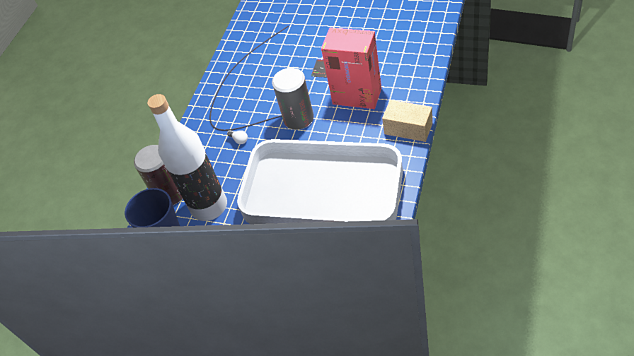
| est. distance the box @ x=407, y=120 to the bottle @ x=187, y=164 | 0.44 m |
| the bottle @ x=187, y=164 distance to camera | 1.21 m |
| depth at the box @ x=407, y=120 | 1.36 m |
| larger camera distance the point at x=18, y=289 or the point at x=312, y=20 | the point at x=312, y=20 |
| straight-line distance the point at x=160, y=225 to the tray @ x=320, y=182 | 0.32 m |
